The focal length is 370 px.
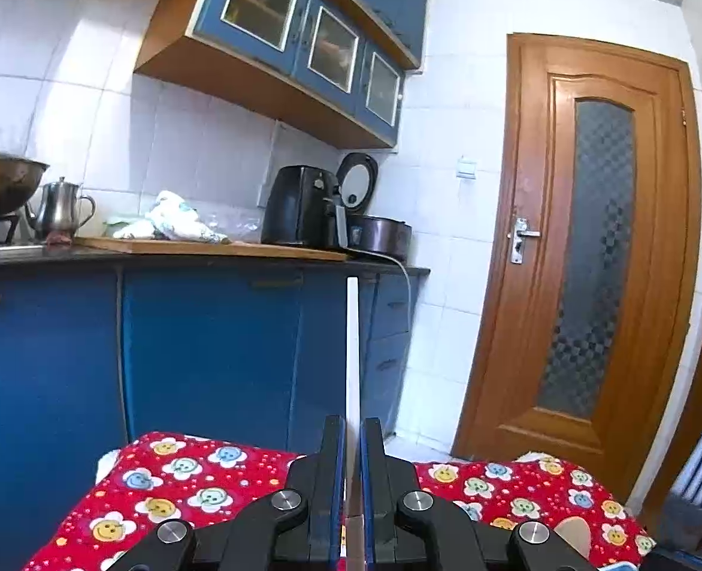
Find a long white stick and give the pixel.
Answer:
(353,340)

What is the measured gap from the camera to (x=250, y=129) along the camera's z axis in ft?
4.182

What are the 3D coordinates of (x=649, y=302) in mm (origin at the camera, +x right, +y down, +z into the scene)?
(1127, 24, 1066)

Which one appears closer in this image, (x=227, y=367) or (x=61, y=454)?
(x=61, y=454)

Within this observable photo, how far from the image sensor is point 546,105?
1246 millimetres

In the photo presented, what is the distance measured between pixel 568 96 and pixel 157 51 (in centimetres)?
147.1

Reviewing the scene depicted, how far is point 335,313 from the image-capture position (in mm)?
1050

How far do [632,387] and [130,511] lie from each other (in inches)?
61.18

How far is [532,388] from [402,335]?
576 mm

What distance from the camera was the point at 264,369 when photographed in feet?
2.717

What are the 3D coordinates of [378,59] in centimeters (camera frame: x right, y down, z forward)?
(11.2, -96.5, 135.6)

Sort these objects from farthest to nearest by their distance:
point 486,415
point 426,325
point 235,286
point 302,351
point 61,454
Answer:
point 426,325, point 486,415, point 302,351, point 235,286, point 61,454

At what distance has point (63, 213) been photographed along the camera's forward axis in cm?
69.0

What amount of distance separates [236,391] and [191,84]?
95.4 centimetres

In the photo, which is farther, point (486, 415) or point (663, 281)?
point (486, 415)

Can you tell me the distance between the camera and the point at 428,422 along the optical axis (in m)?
1.547

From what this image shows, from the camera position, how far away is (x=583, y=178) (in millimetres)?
1194

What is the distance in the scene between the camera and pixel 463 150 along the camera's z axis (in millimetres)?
1461
